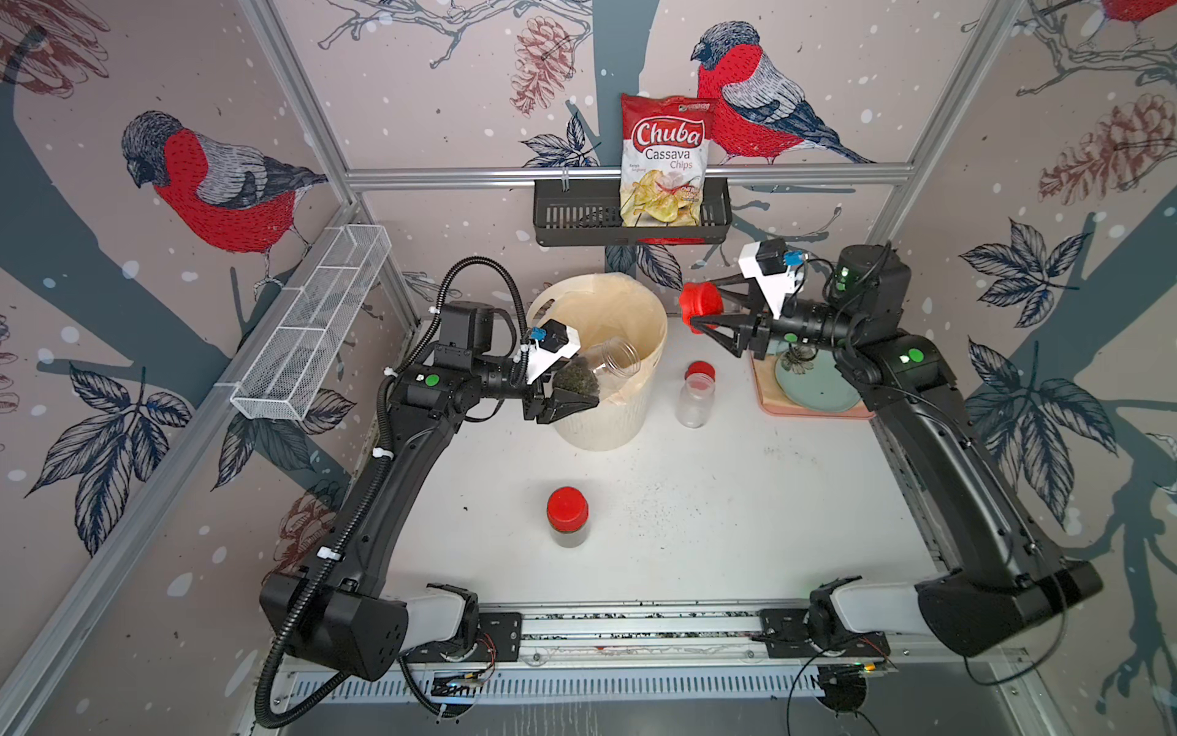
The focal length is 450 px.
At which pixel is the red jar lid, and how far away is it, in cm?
(699, 366), 112.5 cm
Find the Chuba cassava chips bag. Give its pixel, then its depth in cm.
(664, 139), 85.8 cm
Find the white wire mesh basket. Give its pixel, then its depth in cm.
(311, 316), 81.1 cm
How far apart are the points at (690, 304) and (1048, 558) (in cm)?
41.9
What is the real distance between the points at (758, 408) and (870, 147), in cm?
60.2
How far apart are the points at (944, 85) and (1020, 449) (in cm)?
67.7
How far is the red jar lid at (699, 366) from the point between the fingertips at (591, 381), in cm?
52.9
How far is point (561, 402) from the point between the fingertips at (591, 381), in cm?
8.4
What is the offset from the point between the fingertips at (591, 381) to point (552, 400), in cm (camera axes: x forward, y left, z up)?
-7.4, 5.0, -2.0
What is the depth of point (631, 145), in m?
0.876
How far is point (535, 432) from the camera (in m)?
1.013
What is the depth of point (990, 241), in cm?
78.6
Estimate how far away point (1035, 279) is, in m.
0.708
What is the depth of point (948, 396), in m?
0.446
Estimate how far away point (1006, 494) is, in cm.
40.6
